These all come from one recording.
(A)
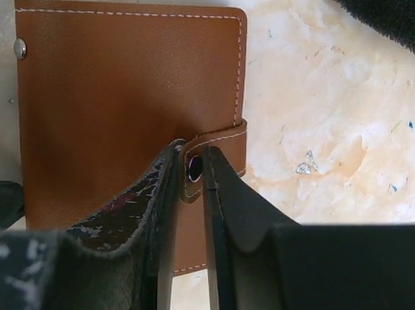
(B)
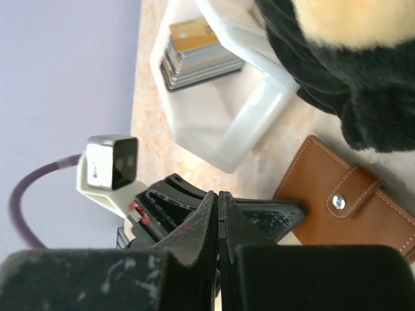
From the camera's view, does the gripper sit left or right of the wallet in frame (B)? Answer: Left
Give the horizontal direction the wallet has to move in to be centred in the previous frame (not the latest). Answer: Right
